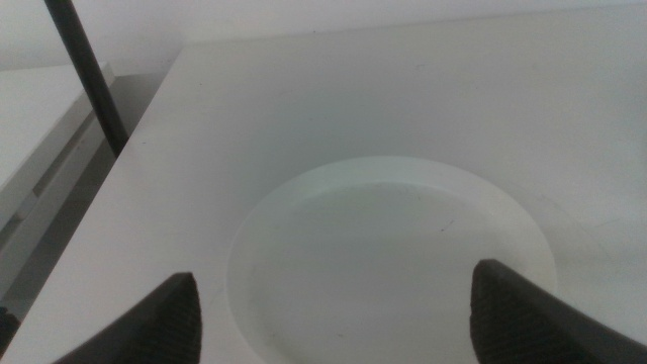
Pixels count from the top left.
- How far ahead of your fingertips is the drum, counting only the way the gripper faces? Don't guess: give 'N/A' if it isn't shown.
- N/A
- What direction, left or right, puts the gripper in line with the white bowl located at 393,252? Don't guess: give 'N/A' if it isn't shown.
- Right, as far as I can tell.
